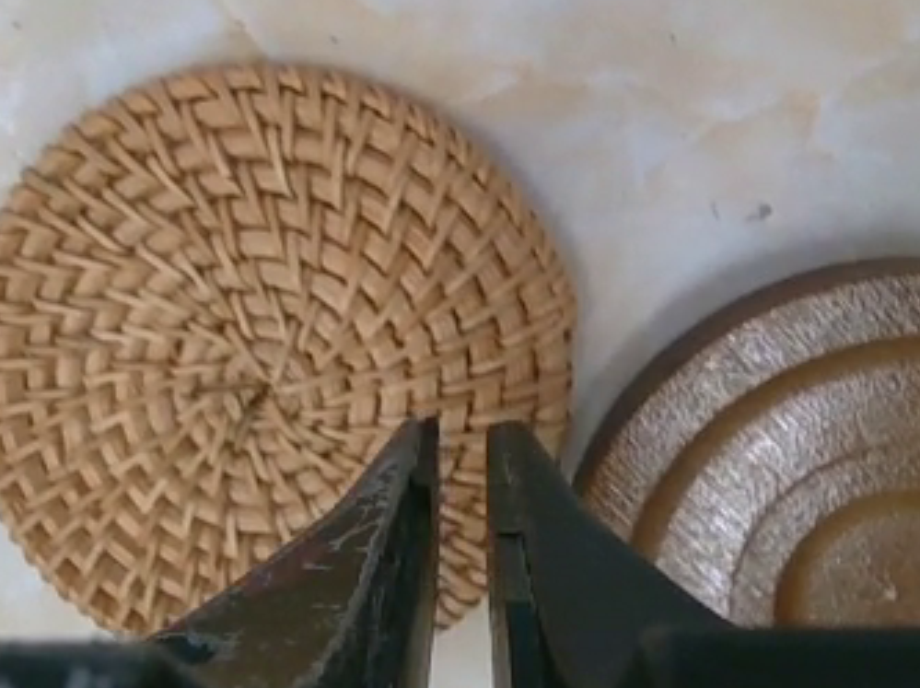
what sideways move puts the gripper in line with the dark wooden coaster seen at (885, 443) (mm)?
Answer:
63mm right
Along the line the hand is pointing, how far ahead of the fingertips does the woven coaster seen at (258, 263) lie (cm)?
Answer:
2.9cm
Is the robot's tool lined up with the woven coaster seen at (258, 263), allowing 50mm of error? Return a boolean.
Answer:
true
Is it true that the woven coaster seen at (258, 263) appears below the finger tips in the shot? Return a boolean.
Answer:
false
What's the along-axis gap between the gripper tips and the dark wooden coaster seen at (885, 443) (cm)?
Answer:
0.6cm
